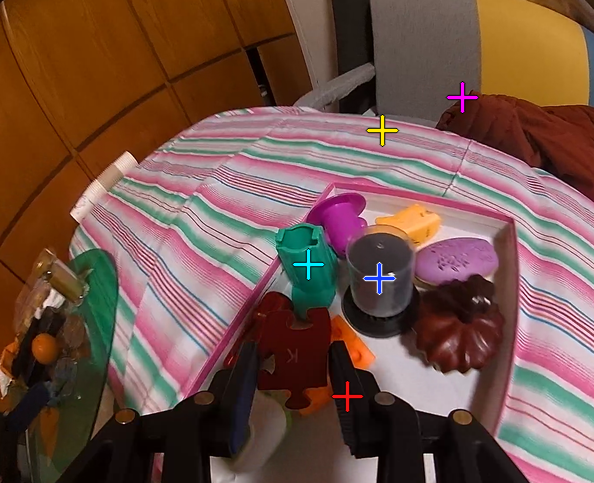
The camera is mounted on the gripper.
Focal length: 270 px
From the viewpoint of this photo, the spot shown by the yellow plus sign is 15.1 inches away.
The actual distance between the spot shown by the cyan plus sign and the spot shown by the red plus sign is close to 4.5 inches.
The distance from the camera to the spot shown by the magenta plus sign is 25.2 inches.
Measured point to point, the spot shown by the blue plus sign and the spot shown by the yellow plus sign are 12.7 inches apart.
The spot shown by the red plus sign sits 3.1 inches from the camera.
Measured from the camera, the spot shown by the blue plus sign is 5.7 inches away.
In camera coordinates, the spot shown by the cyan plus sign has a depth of 7.3 inches.
